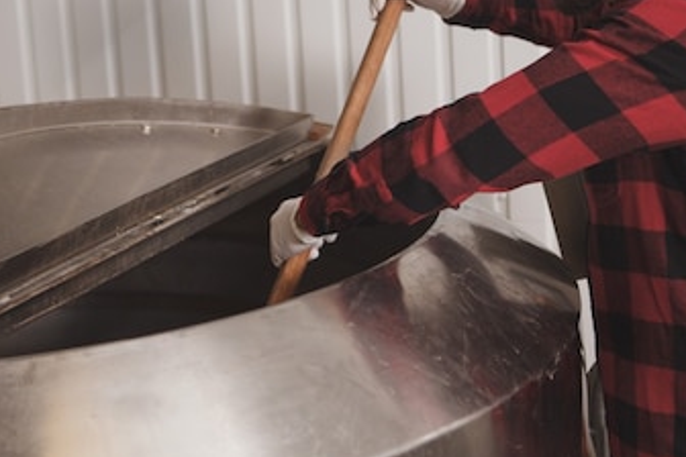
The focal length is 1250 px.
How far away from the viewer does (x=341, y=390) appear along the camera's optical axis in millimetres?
1281

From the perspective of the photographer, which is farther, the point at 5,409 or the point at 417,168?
the point at 417,168

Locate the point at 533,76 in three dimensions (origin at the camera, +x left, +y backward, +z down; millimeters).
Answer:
(-205, -1360, -164)

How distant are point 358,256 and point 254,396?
30.2 inches

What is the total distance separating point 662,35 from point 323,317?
18.3 inches

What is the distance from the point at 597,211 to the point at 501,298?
159mm

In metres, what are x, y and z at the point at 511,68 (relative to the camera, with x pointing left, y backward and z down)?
(-0.32, -2.40, -0.31)

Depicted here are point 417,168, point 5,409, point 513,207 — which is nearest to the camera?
point 5,409

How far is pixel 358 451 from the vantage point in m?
1.23

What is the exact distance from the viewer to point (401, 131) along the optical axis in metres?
1.42

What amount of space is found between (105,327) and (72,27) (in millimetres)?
897

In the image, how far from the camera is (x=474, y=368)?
4.59 ft

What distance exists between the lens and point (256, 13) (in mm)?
2550

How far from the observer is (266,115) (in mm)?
2052

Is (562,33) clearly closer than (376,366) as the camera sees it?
No

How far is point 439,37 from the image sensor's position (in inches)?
95.9

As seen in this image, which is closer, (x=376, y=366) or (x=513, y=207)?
(x=376, y=366)

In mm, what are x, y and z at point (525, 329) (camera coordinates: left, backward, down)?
(-216, -1517, 119)

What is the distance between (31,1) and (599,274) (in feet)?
5.36

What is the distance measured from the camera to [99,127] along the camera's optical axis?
202 centimetres

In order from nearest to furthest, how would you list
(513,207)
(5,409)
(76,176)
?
1. (5,409)
2. (76,176)
3. (513,207)

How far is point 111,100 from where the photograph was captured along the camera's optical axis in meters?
2.05

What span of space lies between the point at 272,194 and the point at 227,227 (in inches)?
5.2
